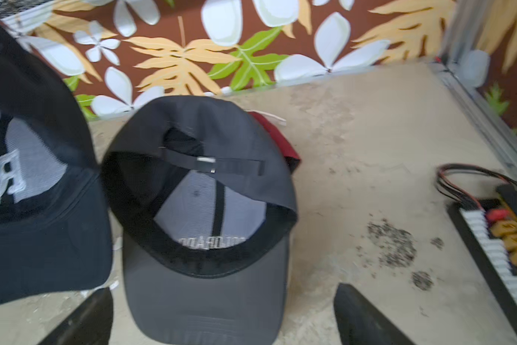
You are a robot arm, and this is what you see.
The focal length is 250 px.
Input: Does reaching the grey cap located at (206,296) mean moving the hand left or right?
Output: left
Input: how far is the grey cap in front of gripper along the direction its pointing
(Unit: meters) A rough figure will do.
Output: 0.12 metres
